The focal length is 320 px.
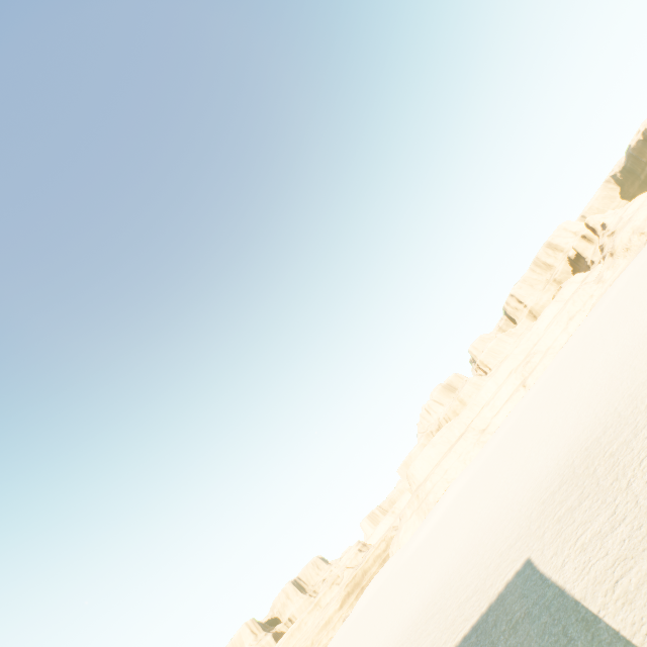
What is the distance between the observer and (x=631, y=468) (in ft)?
39.6

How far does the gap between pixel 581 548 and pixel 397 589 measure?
40.2 meters

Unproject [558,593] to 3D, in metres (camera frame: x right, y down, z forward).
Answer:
(7.73, 8.89, 10.63)

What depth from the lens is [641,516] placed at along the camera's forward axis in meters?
9.70

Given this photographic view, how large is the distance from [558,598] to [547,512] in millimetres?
6846

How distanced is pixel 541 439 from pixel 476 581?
625 inches

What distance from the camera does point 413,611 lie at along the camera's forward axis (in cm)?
2623

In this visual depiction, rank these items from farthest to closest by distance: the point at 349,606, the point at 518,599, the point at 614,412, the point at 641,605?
the point at 349,606
the point at 614,412
the point at 518,599
the point at 641,605

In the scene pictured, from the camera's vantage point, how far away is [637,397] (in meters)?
16.2

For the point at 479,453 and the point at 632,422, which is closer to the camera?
the point at 632,422

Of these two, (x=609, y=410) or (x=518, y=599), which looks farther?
(x=609, y=410)

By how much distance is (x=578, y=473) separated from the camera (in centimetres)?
1611

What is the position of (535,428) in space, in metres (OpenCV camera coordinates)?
(23.24, 11.48, 35.50)

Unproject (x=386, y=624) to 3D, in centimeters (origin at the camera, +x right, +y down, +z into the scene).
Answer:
(632, 3007, 3234)

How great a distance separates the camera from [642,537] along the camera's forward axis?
29.6 feet

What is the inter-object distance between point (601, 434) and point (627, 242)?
82477mm

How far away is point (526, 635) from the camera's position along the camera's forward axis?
10.6 metres

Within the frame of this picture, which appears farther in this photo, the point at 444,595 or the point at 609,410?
the point at 444,595

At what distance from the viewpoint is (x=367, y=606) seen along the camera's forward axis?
60.3m

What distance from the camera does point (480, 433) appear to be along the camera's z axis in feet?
250

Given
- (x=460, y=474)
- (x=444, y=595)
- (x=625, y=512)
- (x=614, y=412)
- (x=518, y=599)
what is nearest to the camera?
(x=625, y=512)

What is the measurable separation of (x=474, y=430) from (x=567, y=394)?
50.3m

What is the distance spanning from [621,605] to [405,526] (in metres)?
80.0
